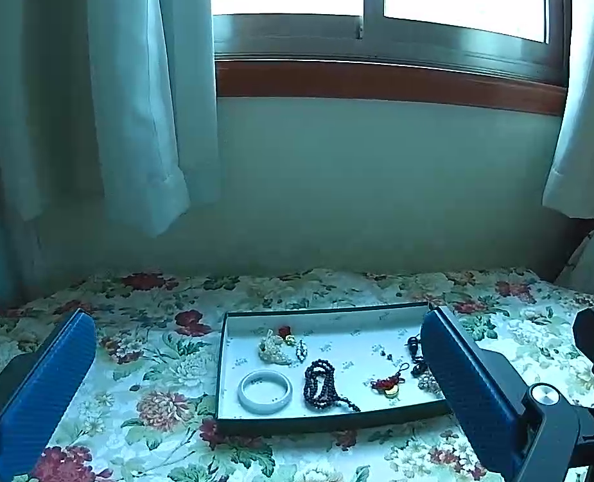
Point (246, 328) is at a depth of 24in.
In the depth comparison of point (372, 115) and point (34, 104), the closer one is point (34, 104).
The distance from the camera to point (209, 389) comes out to 19in.
A straight line from point (246, 328) to point (43, 77) would be 22in long.
Measured from the camera, point (418, 193) is 32in away.
The distance between the lens and point (43, 77) is 22in.
The photo places point (212, 193) at a depth of 28in.
